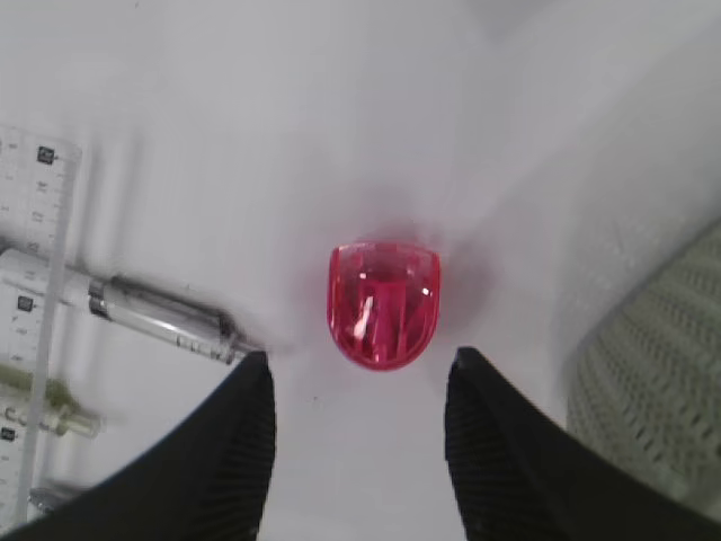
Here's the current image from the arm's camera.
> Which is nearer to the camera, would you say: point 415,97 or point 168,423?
Point 415,97
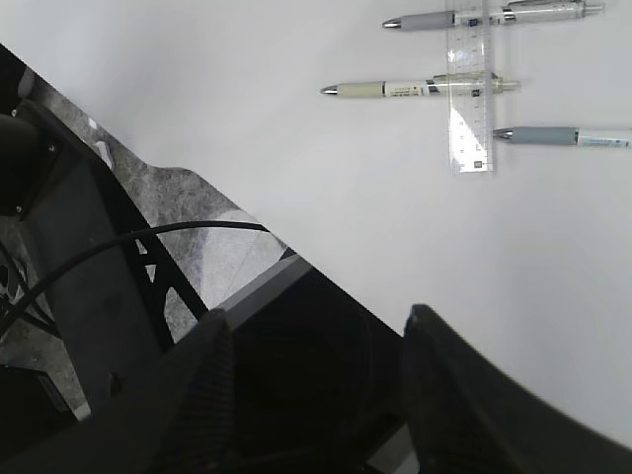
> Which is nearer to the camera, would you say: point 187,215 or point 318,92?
Point 318,92
